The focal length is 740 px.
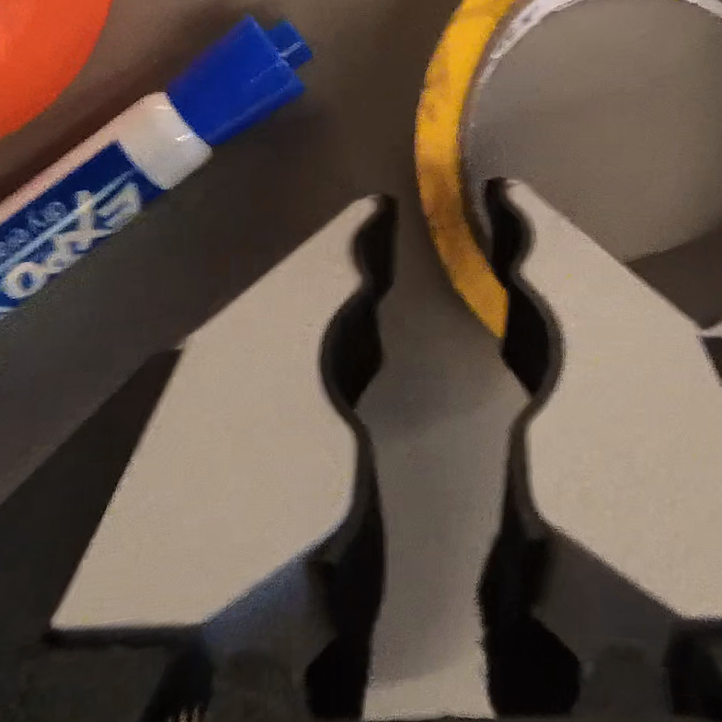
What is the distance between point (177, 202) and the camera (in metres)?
0.164

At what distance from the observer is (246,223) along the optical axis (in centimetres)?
16.4

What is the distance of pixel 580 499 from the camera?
0.075m

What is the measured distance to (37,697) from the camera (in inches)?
2.62

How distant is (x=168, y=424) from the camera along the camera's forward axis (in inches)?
3.50

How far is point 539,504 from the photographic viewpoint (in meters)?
0.075

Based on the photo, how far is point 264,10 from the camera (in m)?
0.156
